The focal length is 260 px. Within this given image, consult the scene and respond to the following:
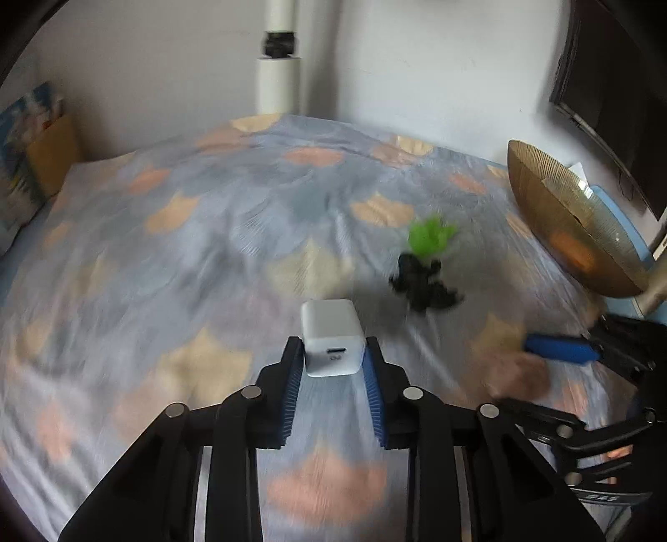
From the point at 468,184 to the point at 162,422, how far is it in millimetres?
342

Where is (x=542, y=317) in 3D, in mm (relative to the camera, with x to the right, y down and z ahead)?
(178, 33, 159)

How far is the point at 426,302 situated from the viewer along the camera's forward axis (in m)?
0.15

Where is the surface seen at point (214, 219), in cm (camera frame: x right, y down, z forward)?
(-8.8, -4.5, 17.7)

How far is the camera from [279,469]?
0.10 m

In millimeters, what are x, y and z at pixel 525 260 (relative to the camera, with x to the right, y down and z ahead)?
(191, -18, 198)

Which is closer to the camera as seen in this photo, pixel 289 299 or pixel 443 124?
pixel 289 299

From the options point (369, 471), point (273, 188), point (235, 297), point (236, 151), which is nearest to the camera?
point (369, 471)

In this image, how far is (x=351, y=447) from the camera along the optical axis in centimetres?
10.5

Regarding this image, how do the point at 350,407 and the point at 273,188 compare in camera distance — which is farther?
the point at 273,188

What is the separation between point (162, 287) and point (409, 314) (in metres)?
0.16

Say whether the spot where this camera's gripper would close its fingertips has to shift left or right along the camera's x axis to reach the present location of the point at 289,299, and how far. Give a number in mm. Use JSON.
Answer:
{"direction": "left", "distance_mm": 24}

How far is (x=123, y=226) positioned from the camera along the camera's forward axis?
0.582 ft

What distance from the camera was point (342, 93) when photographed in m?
0.27

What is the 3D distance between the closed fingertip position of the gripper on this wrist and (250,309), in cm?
5.2

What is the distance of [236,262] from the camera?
0.536 feet

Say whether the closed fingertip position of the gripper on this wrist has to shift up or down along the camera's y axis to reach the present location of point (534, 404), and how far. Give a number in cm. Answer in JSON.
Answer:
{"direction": "down", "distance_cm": 3.2}

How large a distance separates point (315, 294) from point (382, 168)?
172 millimetres

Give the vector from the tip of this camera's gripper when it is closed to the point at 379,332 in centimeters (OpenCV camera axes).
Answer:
(2.9, -0.4, 1.5)

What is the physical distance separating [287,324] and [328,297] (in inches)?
1.20

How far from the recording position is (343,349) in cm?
10.8

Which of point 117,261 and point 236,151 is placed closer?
point 117,261

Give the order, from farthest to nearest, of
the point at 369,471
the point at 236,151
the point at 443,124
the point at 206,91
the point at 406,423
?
1. the point at 443,124
2. the point at 206,91
3. the point at 236,151
4. the point at 369,471
5. the point at 406,423

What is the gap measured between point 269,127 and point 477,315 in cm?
24.9

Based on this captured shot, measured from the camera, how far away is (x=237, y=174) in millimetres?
202

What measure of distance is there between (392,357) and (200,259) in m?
0.14

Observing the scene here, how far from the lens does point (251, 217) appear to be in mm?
181
